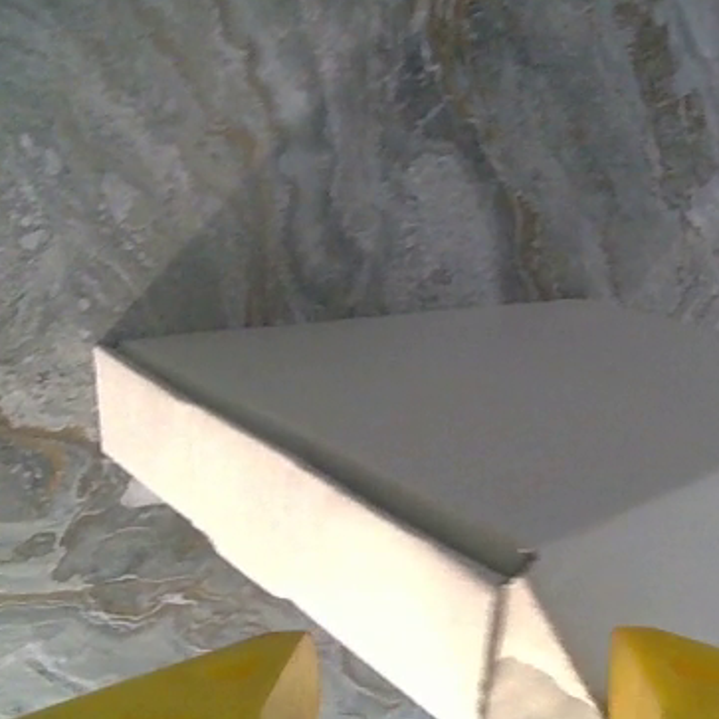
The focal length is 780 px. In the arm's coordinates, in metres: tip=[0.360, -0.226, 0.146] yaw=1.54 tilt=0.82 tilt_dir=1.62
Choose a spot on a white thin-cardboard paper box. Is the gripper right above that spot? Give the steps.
White thin-cardboard paper box: at (480, 488)
Going straight down, the gripper lands at: (43, 386)
Error right in the picture ≈ 0.024 m
Error up in the picture ≈ 0.008 m, after correcting for the viewing angle (in raw pixels, the point is below the landing spot)
Picture right, in the arm's axes = (cos(yaw), sin(yaw)) = (cos(1.54), sin(1.54)) = (0.031, 1.000)
Picture up, in the arm's axes = (-sin(yaw), cos(yaw)) = (-1.000, 0.031)
Move = error right × picture right + error up × picture up = 0.024 × (0.031, 1.000) + 0.008 × (-1.000, 0.031) = (-0.007, 0.024) m
Goal = tip + move = (0.360, -0.226) + (-0.007, 0.024) = (0.353, -0.202) m
Length of the move = √((-0.007)² + 0.024²) = 0.025 m
Lined up (within 0.02 m)? 0.025 ≥ 0.02, so no
